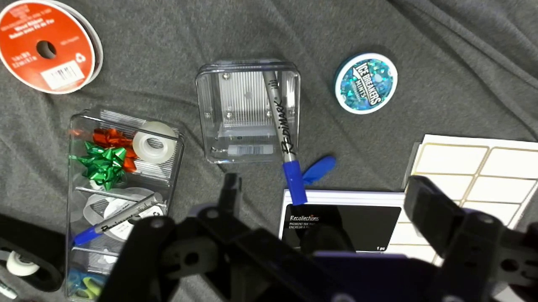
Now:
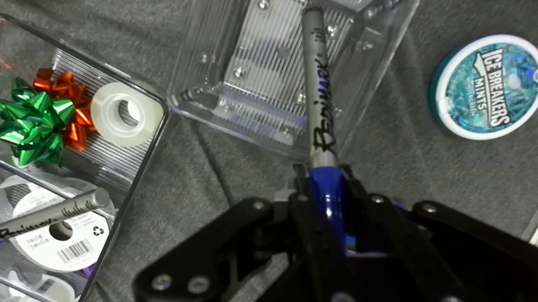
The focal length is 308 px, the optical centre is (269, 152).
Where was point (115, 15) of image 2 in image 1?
[130, 87]
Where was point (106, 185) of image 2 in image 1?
[153, 186]
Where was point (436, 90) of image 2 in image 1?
[335, 91]
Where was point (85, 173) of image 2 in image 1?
[135, 181]
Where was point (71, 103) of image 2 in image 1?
[124, 148]
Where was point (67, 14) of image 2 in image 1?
[100, 92]
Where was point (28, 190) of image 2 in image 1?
[107, 202]
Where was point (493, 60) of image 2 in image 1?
[363, 69]
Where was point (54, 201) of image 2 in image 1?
[127, 204]
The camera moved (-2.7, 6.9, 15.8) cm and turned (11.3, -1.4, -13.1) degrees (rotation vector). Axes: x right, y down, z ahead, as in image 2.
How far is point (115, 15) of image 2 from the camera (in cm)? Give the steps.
Same point in image 1: (130, 87)
Lens distortion: small
Without the rotation = (130, 87) rotated by (-11.3, 1.4, 13.1) degrees = (154, 121)
Shift in y = 121 - 15 = 106 px
Pixels from centre = 121 - 152 = -31 px
Depth = (focal length * move down - pixels from centre * move ahead) / shift = (308 * 6.9 - (-31) * 15.8) / 106 = (2125.2 - (-489.8)) / 106 = 2615 / 106 = 24.7 cm
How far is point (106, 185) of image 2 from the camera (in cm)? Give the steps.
Same point in image 1: (153, 186)
Lens distortion: small
Without the rotation = (153, 186) rotated by (-11.3, 1.4, 13.1) degrees = (146, 221)
Shift in x = 146 - 106 = 40 px
Pixels from centre = 146 - 269 = -123 px
Depth = (focal length * move right - pixels from centre * move ahead) / shift = (308 * (-2.7) - (-123) * 15.8) / 40 = (-831.6 - (-1943.4)) / 40 = 1111.8 / 40 = 27.8 cm
